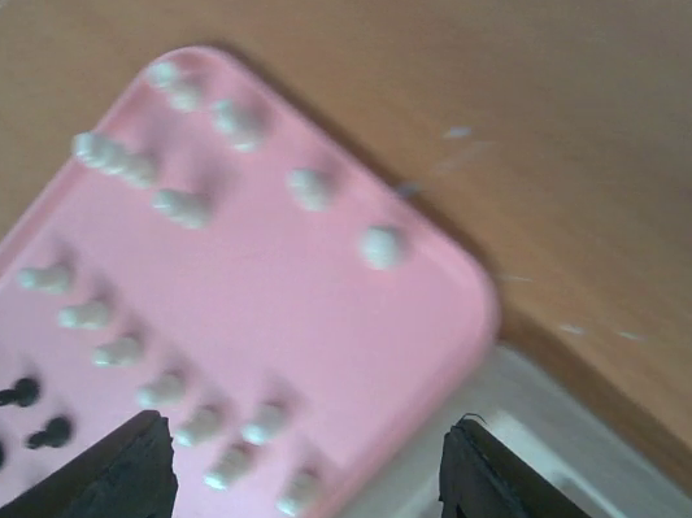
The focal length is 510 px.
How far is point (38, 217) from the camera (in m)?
0.276
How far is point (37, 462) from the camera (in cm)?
27.2
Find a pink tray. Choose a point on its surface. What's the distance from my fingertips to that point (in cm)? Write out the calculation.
Where the fingertips would meet: at (311, 444), depth ≈ 9.5 cm
Pink tray: at (266, 303), depth ≈ 25.6 cm
Ahead = object depth - fingertip depth = 25.6 - 9.5 = 16.1 cm
Right of the fingertips ≈ -2.1 cm
Down from the fingertips ≈ -1.4 cm
Straight-line distance = √(ahead² + right² + down²) = √(16.1² + (-2.1)² + (-1.4)²) = 16.3 cm
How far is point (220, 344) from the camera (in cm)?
25.9
